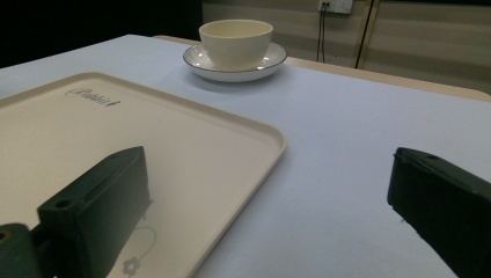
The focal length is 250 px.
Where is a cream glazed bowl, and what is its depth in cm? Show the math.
Position in the image: (235, 38)
Edge pixels: (203, 45), (268, 45)
Size in the image = 268 − 203 = 65 px
True size ≈ 10.2 cm
Depth = focal length × true size ÷ size in the image = 250 × 10.2 ÷ 65 = 39.2 cm
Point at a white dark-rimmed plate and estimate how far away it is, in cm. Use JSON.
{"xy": [195, 56], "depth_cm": 46.7}
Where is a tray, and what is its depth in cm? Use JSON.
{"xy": [93, 115], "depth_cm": 32.5}
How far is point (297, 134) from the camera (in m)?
0.29
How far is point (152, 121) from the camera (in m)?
0.31
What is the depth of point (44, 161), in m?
0.25
